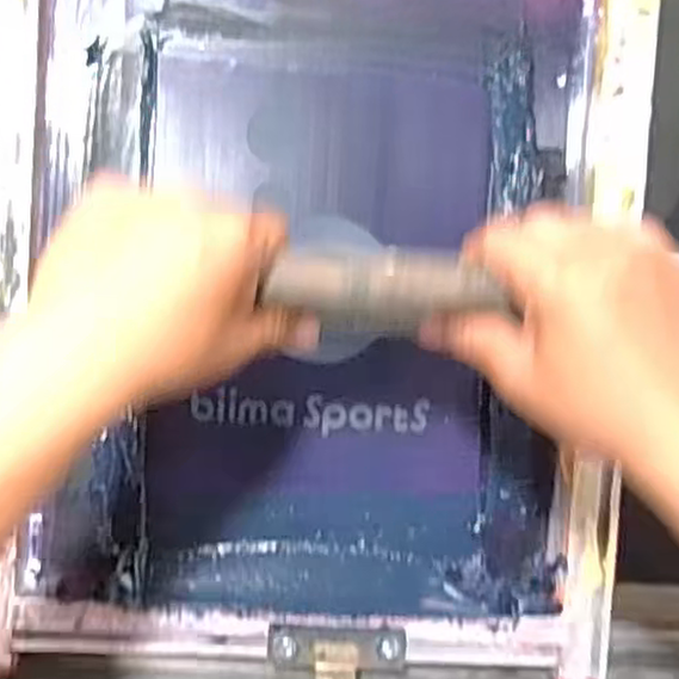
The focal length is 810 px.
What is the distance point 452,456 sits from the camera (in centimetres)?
52.8

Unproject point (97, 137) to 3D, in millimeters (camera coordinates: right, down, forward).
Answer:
(-149, -123, 495)

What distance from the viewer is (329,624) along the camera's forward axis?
0.498 m

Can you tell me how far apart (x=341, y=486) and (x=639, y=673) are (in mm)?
240

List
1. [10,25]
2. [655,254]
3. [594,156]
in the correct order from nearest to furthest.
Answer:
[655,254] < [10,25] < [594,156]

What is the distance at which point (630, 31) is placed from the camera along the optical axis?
510 millimetres

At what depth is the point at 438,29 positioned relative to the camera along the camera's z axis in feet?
1.715

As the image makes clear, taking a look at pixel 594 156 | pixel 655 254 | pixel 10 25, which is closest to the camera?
pixel 655 254

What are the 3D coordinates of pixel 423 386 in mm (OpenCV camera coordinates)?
(53, 31, 525)

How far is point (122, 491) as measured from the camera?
0.497m

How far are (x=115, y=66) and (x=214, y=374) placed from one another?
0.822 feet

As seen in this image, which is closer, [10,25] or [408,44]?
[10,25]

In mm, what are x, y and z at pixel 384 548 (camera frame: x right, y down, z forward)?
(29, 136, 524)

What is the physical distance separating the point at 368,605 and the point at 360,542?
40 mm

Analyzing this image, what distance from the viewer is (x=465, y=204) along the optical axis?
1.721 feet

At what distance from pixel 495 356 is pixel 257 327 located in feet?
0.361

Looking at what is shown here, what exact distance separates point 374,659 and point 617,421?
246 mm

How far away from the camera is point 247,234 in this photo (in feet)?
1.099

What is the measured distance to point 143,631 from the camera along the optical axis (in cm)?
48.3

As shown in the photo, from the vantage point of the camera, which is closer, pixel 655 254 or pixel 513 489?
pixel 655 254

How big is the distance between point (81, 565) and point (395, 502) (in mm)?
204

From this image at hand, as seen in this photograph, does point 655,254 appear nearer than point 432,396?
Yes

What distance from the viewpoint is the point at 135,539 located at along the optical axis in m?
0.499
